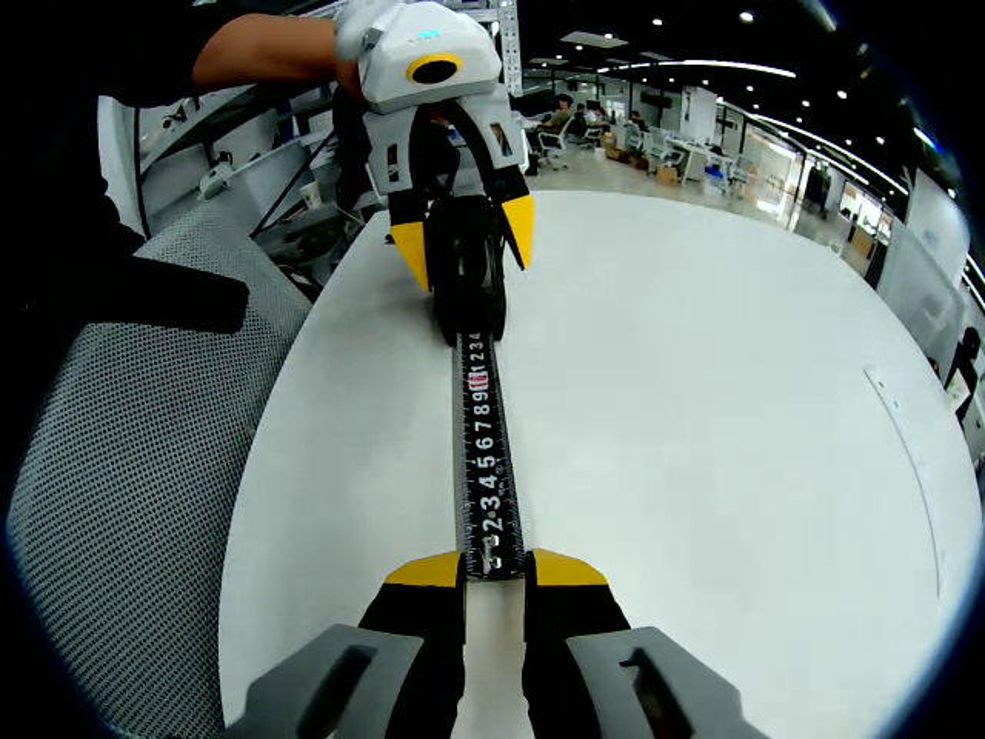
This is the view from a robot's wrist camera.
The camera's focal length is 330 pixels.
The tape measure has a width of 2.4 cm.
